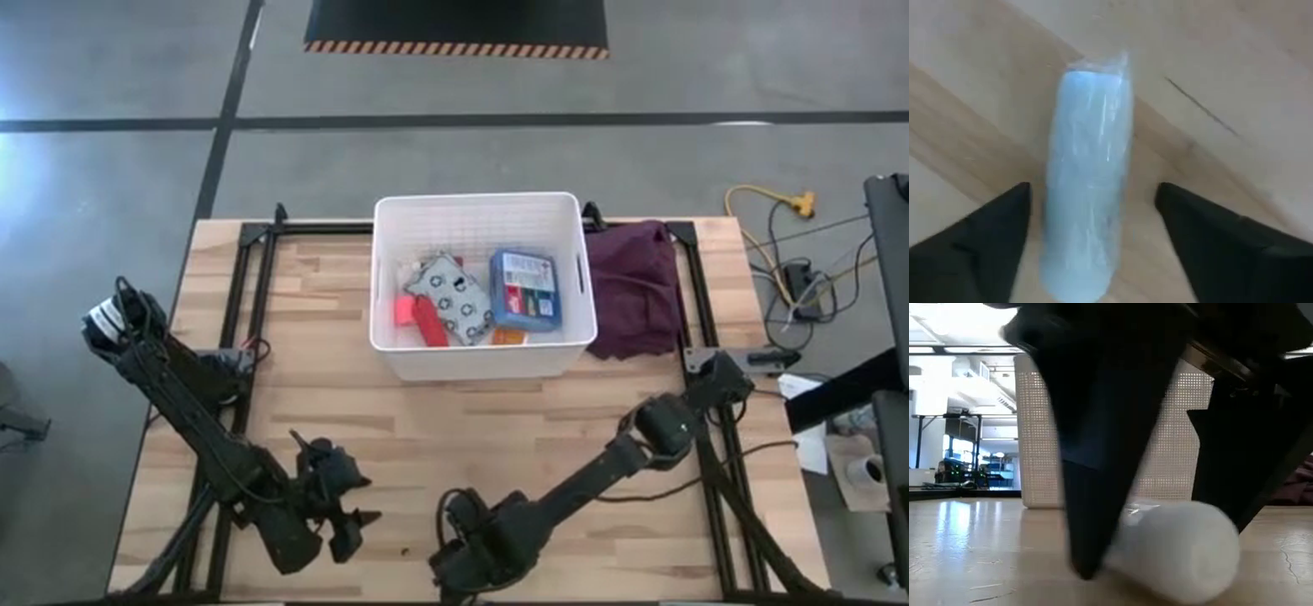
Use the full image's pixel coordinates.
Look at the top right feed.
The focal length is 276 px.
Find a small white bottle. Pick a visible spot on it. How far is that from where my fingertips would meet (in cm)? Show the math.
Where the fingertips would meet: pixel (1103, 197), depth ~ 10.9 cm
Small white bottle: pixel (1087, 177), depth ~ 8.8 cm
Forward = object depth - fingertip depth = 8.8 - 10.9 = -2.1 cm
Right of the fingertips ~ -0.7 cm
Down from the fingertips ~ -1.0 cm
Straight-line distance = sqrt(forward**2 + right**2 + down**2) = sqrt((-2.1)**2 + (-0.7)**2 + (-1.0)**2) = 2.4 cm
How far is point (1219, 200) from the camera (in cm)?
10.6
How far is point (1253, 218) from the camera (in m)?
0.105
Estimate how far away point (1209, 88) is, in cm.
10.0
